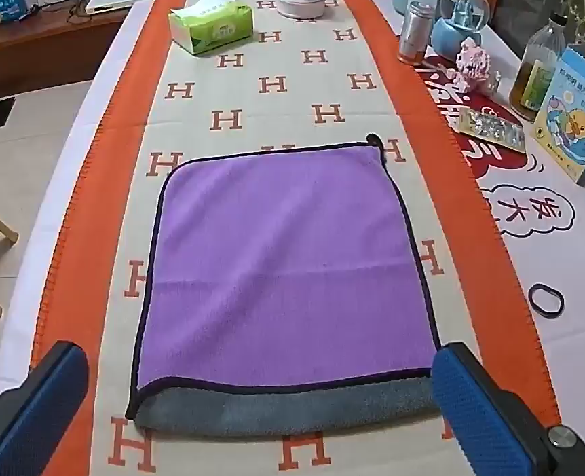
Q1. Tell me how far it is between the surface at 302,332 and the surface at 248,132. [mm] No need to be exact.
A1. 300 mm.

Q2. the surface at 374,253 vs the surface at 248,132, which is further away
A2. The surface at 248,132.

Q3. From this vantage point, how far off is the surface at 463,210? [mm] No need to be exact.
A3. 495 mm.

